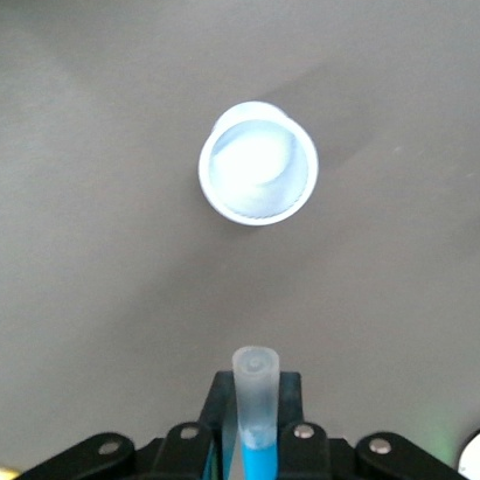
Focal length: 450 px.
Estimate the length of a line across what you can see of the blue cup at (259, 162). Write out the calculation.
True size ≈ 9.2 cm
Edges: (214, 208), (298, 124)
Apparent size = √((298 - 214)² + (208 - 124)²) = 119 px
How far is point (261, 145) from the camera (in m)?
0.433
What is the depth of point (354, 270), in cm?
51.0
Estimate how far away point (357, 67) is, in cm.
41.9
